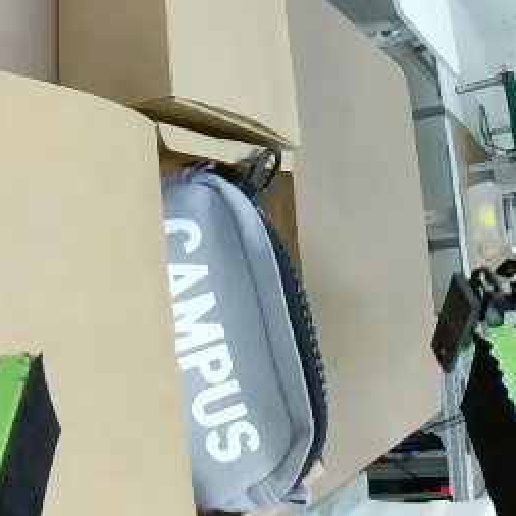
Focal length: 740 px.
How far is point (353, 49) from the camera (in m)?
1.01
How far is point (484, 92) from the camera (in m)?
2.36
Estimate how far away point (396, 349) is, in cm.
97.8
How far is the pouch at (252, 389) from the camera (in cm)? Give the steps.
Real size ≈ 19.0 cm
Edge pixels: (225, 178), (268, 507)
Size in the image = √((268 - 225)² + (507 - 178)²) = 332 px
Distance from the camera = focal length · real size / size in the image = 740 · 19.0 / 332 = 42.3 cm
